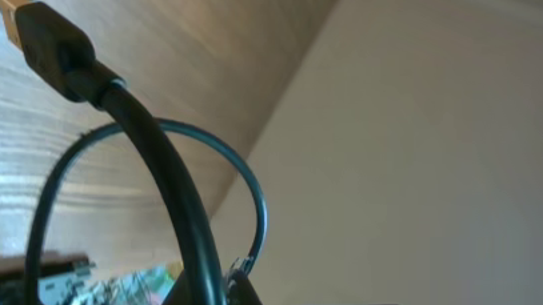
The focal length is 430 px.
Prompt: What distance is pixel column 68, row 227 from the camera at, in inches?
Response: 20 inches from the camera.

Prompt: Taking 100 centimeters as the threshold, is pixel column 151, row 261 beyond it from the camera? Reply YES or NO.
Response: NO

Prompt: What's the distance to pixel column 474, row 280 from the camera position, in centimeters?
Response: Looks like 85 centimeters.

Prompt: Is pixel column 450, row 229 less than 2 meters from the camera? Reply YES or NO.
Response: YES

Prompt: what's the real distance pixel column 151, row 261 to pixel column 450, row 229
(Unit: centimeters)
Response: 57 centimeters or so.

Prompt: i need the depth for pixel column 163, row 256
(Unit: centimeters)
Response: Roughly 83 centimeters.

